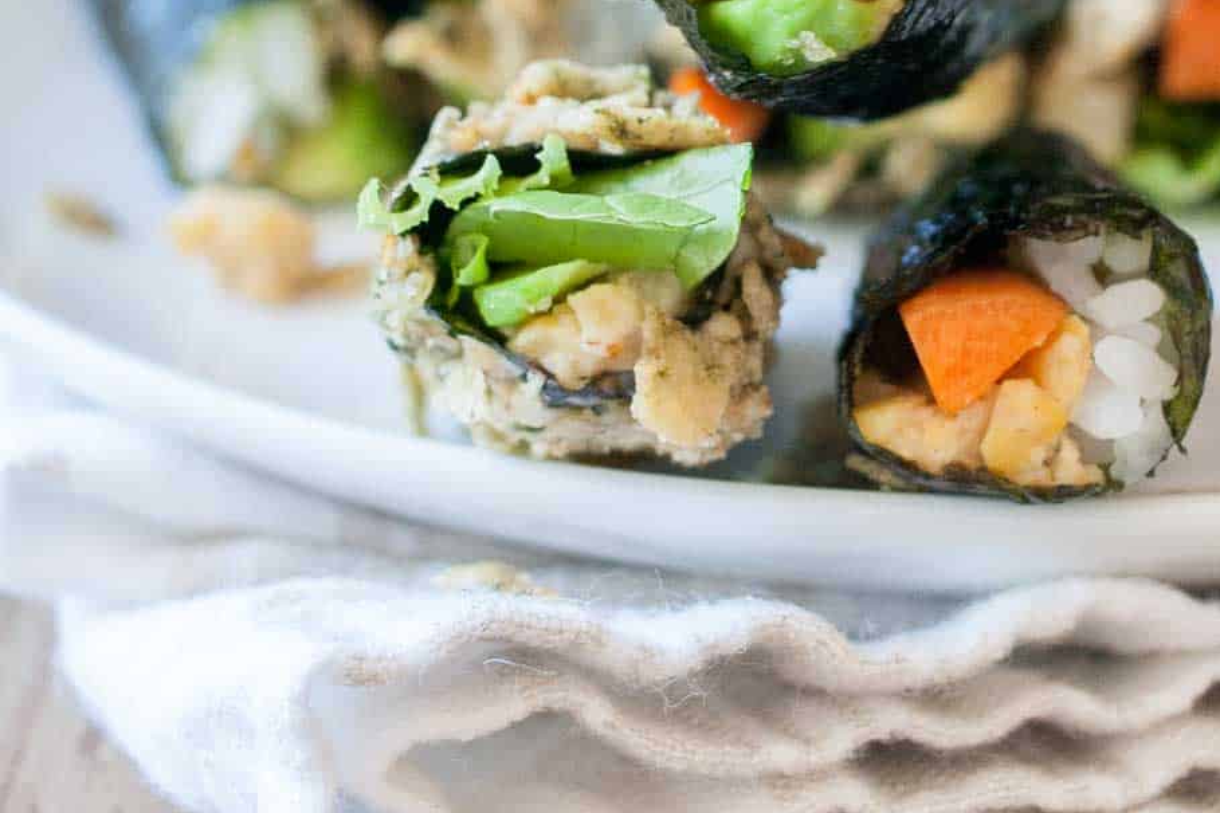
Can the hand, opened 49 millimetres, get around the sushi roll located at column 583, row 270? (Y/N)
Y.

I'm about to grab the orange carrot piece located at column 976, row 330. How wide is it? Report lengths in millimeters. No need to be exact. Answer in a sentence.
Side to side, the width of the orange carrot piece located at column 976, row 330 is about 13 millimetres.

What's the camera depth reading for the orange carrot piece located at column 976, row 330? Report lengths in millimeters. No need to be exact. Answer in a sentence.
Relative to the camera, the orange carrot piece located at column 976, row 330 sits at a depth of 324 millimetres.

